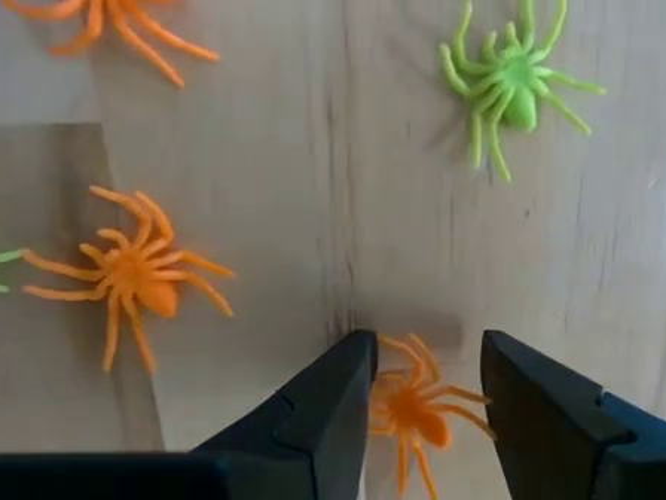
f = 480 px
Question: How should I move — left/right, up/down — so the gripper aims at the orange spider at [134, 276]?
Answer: 2.2 inches left, then 1.0 inches up

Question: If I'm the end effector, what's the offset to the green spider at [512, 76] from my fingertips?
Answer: 0.5 inches right, then 2.3 inches up, then 0.0 inches back

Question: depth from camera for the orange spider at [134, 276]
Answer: 3.4 inches

